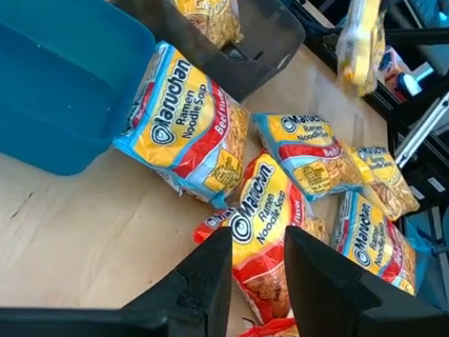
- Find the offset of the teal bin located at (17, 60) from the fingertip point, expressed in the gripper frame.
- left: 17.6 cm, up: 5.3 cm, forward: 18.7 cm
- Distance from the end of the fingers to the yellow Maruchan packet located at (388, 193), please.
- 39.3 cm
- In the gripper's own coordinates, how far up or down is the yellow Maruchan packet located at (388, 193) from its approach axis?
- down: 11.3 cm
